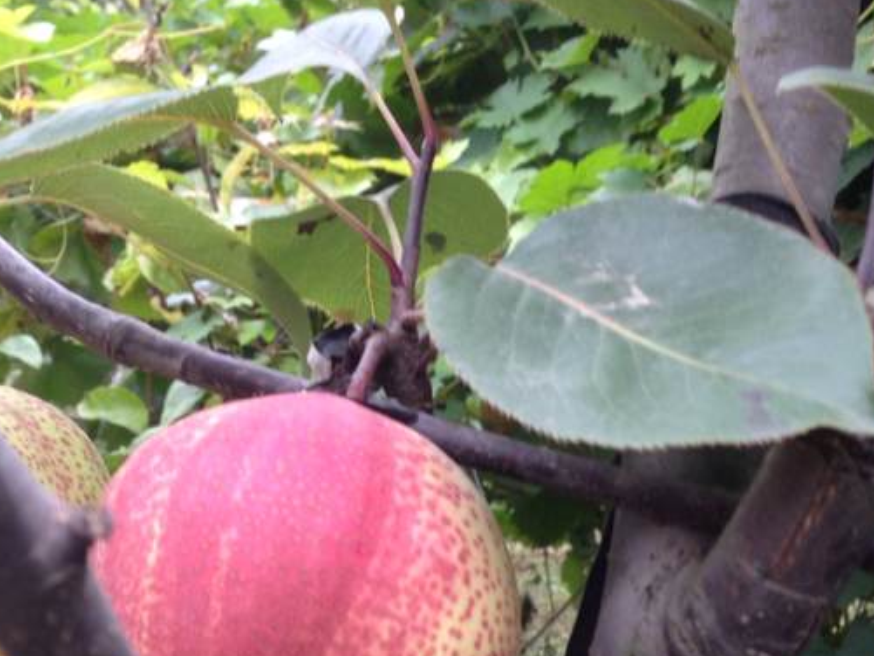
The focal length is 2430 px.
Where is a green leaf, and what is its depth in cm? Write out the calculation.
Location: (665, 330)
Edges: (426, 307), (871, 351)
Size in the image = sqrt((871 - 426)**2 + (351 - 307)**2) = 447 px
True size ~ 8.1 cm
Distance from the camera = focal length * true size / size in the image = 2430 * 8.1 / 447 = 44.0 cm
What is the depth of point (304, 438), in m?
0.496
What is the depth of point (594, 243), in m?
0.466
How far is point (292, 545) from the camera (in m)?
0.493
